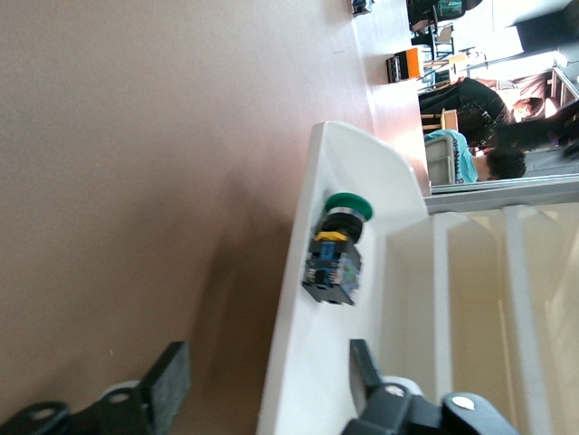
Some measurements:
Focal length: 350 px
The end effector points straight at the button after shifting 1.6 inches right and 1.4 inches up.
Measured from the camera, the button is 9.1 inches away.
